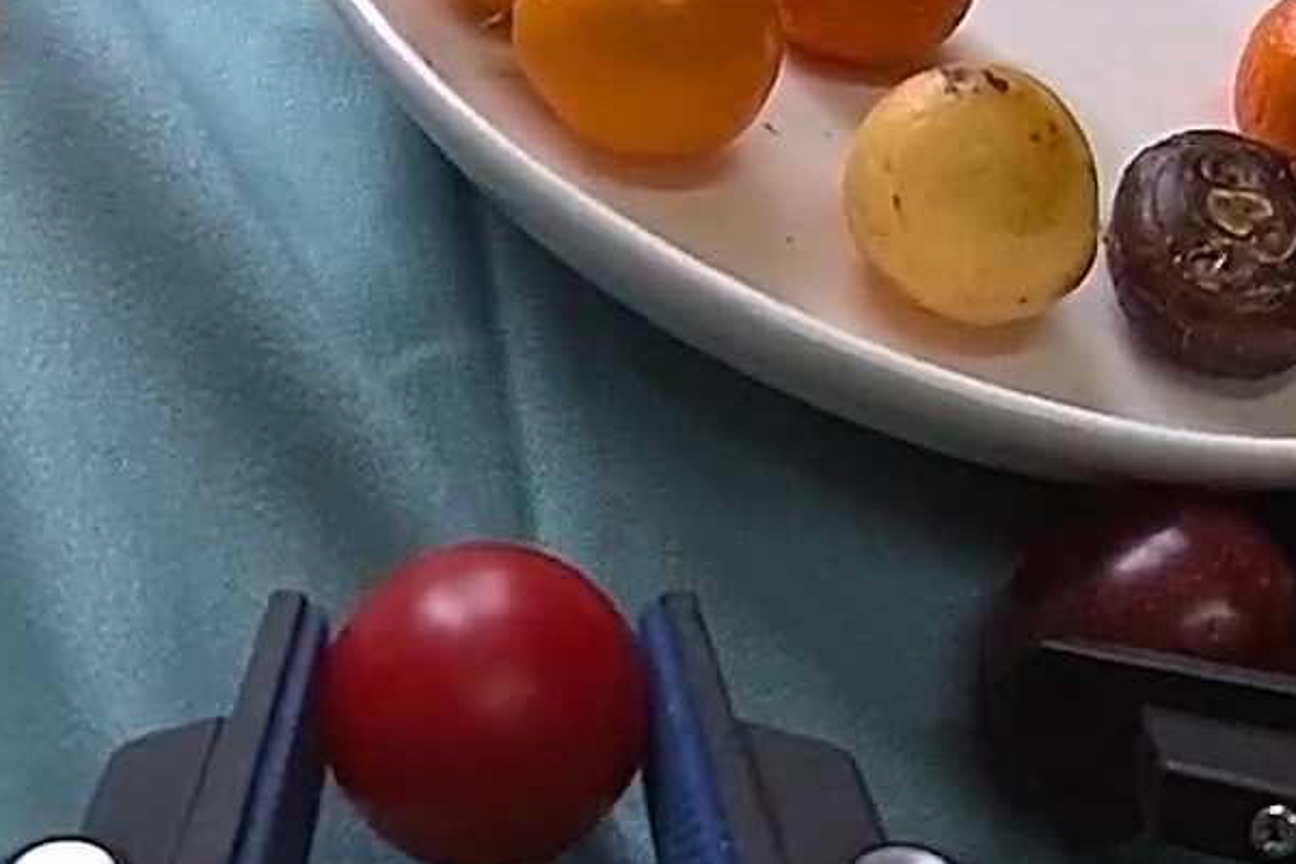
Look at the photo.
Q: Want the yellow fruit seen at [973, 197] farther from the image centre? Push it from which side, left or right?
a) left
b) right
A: a) left
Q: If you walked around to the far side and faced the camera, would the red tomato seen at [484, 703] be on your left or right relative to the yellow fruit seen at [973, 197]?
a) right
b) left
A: a) right
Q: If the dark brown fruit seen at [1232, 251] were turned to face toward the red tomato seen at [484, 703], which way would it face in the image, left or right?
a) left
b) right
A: a) left
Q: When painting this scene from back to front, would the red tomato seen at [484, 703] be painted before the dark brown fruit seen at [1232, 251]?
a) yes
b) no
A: b) no
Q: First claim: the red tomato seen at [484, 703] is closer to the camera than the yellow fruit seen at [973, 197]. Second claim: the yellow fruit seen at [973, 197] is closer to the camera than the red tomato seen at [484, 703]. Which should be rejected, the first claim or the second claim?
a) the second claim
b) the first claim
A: a) the second claim
